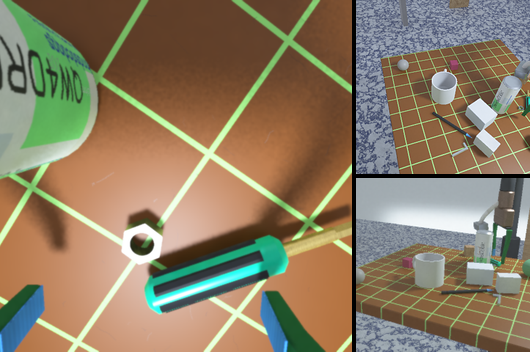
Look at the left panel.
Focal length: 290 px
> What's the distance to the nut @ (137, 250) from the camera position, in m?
0.129 m
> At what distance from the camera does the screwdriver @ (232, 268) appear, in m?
0.117 m
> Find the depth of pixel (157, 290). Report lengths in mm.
120 mm
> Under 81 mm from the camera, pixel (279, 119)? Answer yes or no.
no
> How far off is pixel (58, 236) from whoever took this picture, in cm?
13.3 cm
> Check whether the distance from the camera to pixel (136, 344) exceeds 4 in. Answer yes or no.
yes
